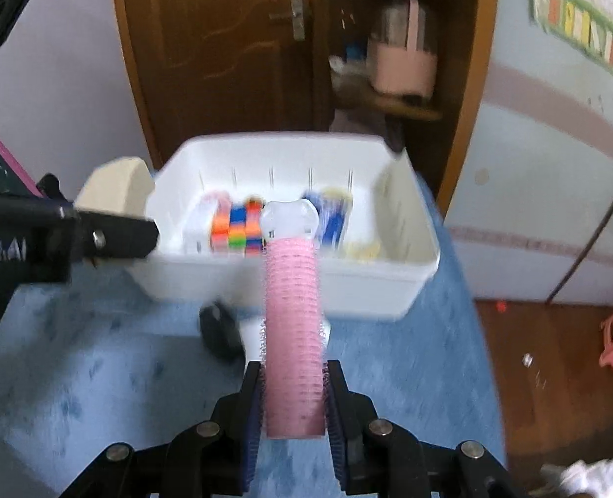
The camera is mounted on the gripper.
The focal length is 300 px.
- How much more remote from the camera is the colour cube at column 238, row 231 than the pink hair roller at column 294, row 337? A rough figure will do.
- Subtracting the depth of the pink hair roller at column 294, row 337 from that of the colour cube at column 238, row 231 gives 20 cm.
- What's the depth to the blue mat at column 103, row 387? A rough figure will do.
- The blue mat at column 103, row 387 appears at a camera distance of 23 cm.
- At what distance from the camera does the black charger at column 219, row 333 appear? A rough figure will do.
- From the viewpoint of this photo, the black charger at column 219, row 333 is 23 cm away.
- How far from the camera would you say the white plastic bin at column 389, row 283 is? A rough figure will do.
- In camera coordinates, the white plastic bin at column 389, row 283 has a depth of 25 cm.
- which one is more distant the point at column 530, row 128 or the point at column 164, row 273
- Checking the point at column 530, row 128 against the point at column 164, row 273, the farther from the camera turns out to be the point at column 530, row 128.
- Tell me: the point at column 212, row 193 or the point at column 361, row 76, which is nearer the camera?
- Out of the point at column 212, row 193 and the point at column 361, row 76, closest to the camera is the point at column 212, row 193.
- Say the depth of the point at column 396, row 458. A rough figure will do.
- The image puts the point at column 396, row 458 at a depth of 6 cm.
